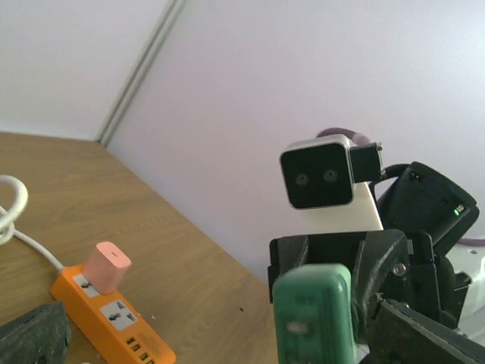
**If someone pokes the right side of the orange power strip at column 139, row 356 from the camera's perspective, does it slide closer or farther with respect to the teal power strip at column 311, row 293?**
farther

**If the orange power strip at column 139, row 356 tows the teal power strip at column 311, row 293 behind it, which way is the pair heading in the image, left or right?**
left

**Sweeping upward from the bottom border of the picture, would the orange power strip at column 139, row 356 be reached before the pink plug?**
yes

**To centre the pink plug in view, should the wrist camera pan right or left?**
left

